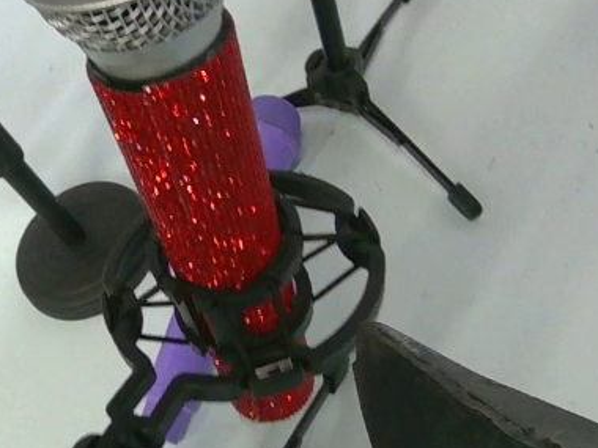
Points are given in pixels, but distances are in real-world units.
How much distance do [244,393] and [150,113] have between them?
0.302ft

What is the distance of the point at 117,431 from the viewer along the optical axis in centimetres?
18.9

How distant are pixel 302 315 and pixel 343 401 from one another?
0.165m

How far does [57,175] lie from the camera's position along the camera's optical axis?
1.724 ft

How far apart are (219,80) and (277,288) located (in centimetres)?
7.5

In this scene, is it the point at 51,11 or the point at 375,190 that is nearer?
the point at 51,11

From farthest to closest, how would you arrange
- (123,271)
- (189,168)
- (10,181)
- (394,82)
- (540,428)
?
(394,82), (10,181), (123,271), (189,168), (540,428)

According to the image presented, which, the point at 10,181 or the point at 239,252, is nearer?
the point at 239,252

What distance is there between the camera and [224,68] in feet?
0.543

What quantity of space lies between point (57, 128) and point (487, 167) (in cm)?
33.9

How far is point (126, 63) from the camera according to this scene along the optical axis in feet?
0.494

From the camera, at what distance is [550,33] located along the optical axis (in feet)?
1.605

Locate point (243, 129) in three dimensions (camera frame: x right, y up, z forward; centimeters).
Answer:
(-1.6, 2.5, 18.2)

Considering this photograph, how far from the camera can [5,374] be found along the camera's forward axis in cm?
43.3

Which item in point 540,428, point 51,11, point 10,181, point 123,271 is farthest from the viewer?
point 10,181

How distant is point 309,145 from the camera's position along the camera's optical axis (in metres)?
0.483

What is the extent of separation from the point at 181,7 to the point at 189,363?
141 mm

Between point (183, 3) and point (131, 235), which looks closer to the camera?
point (183, 3)

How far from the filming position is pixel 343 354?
0.212 metres

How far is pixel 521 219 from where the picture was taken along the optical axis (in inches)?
16.53

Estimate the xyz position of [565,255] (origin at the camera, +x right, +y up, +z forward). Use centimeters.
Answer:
(14.0, -1.8, 40.2)

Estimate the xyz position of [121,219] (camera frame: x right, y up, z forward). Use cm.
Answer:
(-12.5, 0.4, 46.3)

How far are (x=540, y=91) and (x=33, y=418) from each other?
1.258 ft
